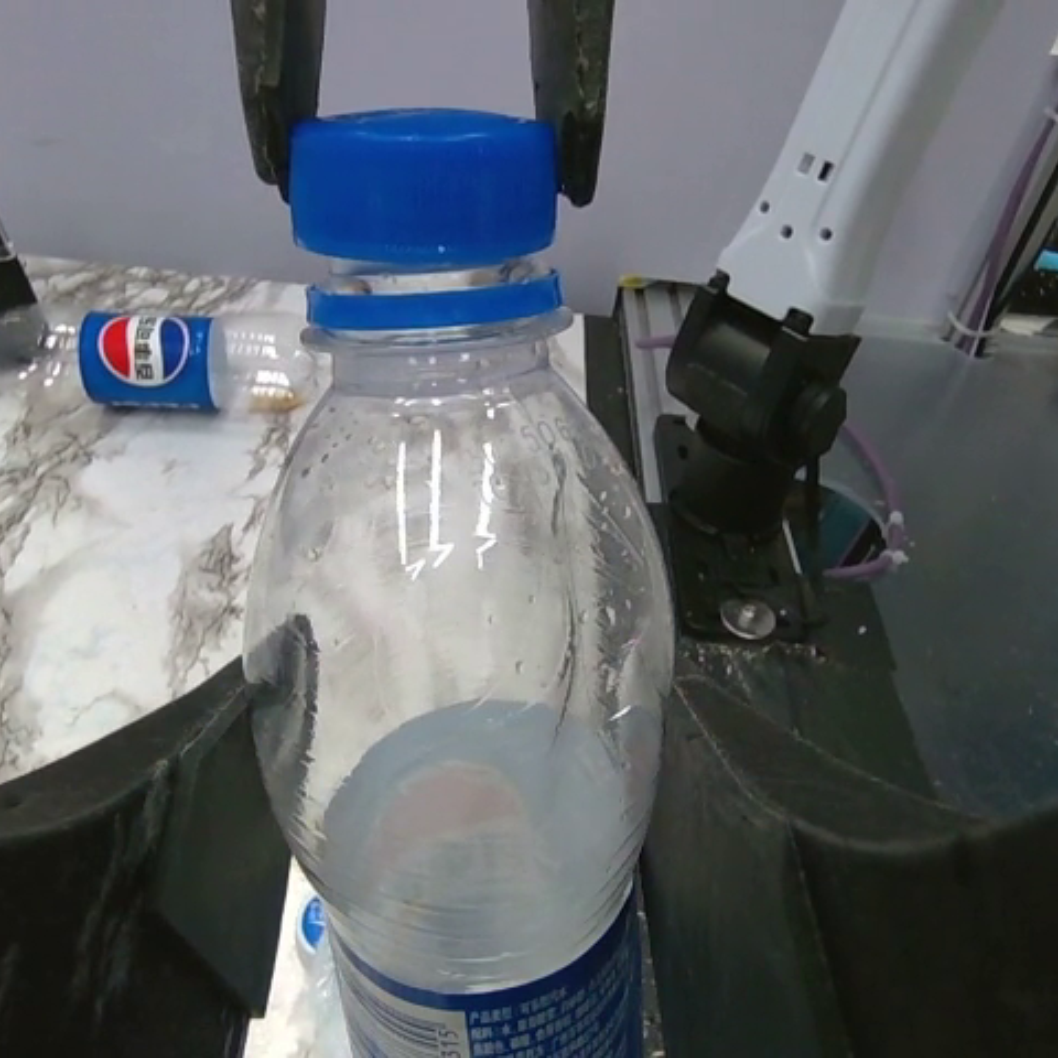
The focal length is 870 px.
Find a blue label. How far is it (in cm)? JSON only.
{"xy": [139, 362], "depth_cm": 52.1}
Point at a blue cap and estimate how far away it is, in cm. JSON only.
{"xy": [391, 186], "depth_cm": 8.5}
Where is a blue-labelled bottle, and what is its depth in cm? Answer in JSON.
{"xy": [459, 616], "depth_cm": 9.5}
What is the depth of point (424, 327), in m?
0.09
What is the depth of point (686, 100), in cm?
64.3
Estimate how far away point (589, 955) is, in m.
0.11
